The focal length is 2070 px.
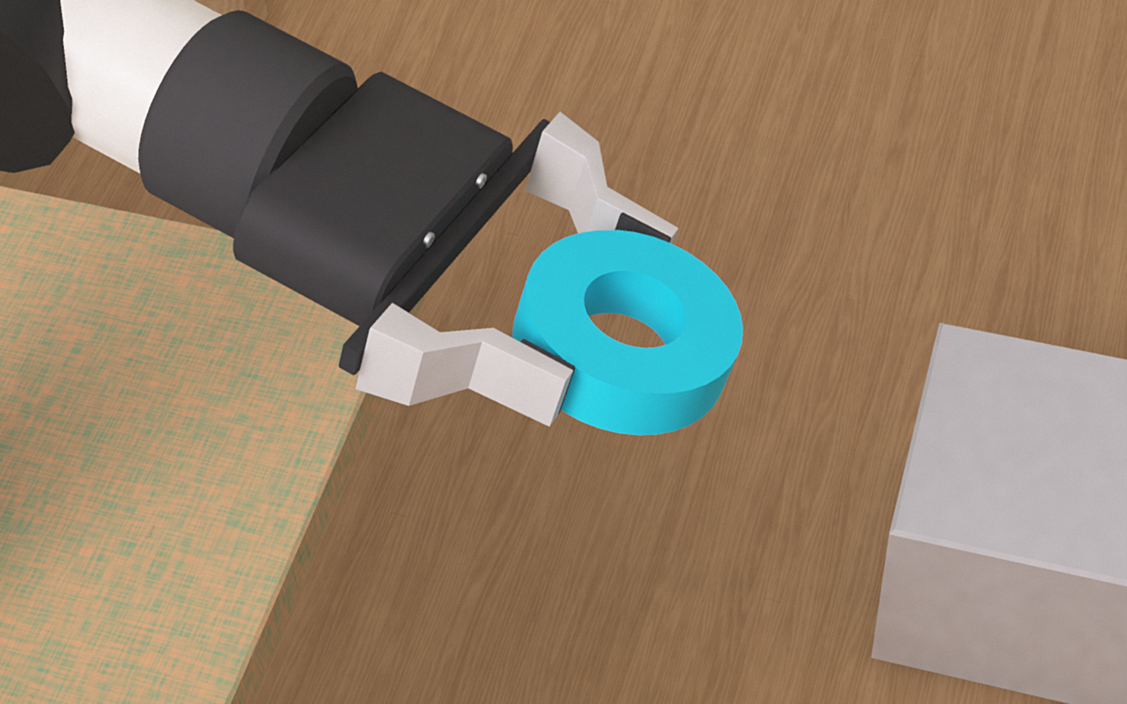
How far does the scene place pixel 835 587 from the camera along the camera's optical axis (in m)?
2.053

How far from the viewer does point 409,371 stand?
0.599m

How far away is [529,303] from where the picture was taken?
2.030 ft

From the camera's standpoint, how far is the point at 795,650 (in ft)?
6.600

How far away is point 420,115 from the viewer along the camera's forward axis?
0.657 m

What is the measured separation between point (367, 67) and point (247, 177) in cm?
193.4

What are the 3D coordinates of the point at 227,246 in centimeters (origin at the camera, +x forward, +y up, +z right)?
(114.5, 5.8, -18.6)

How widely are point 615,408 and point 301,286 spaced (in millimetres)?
101

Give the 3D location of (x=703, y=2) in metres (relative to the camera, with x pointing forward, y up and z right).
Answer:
(2.572, 0.435, 0.173)

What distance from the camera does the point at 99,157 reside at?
2.458 meters

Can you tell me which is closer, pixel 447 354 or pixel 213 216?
pixel 447 354

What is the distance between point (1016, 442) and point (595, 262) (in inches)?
51.25

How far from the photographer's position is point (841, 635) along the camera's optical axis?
2.019 meters

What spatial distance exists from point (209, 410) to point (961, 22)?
5.434 ft

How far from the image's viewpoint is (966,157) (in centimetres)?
239.4

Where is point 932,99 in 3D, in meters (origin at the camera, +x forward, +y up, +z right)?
(2.453, 0.300, 0.438)

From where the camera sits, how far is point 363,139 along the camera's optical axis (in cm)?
64.3

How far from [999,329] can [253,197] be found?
1718mm

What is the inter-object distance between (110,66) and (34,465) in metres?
0.470
